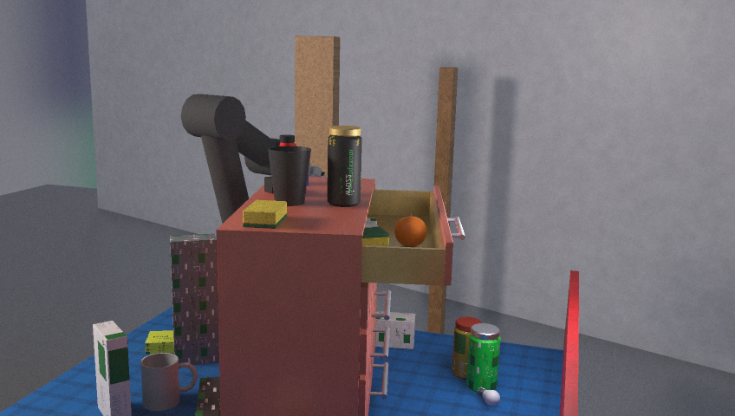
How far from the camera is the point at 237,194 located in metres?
1.736

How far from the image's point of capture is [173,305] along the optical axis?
157.5 centimetres

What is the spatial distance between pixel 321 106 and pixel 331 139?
5.296ft

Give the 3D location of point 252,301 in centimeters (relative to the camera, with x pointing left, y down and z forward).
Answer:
(19.1, 15.5, 117.6)

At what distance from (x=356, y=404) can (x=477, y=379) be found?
396mm

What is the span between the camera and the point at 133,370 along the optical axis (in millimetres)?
1585

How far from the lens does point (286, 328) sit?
46.61 inches

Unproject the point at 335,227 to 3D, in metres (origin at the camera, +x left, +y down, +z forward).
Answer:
(0.053, 0.033, 1.190)

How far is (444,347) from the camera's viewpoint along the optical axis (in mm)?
1748

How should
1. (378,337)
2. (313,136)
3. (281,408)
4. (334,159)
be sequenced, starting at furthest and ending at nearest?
(313,136)
(378,337)
(334,159)
(281,408)

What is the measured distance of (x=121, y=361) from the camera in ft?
4.372

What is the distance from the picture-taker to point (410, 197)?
162.9 cm

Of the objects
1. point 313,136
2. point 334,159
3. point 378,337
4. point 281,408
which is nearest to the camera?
point 281,408

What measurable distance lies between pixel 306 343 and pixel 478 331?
0.461 metres

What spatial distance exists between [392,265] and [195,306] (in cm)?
61.6

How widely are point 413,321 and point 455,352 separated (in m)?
0.173

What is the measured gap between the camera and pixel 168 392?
1.414 meters

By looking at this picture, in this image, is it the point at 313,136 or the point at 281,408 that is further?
the point at 313,136

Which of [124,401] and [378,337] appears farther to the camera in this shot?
[378,337]

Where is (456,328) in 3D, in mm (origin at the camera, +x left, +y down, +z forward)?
(-198, 269, 1578)

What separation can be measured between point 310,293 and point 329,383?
16.3 cm

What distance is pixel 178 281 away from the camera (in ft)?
5.138
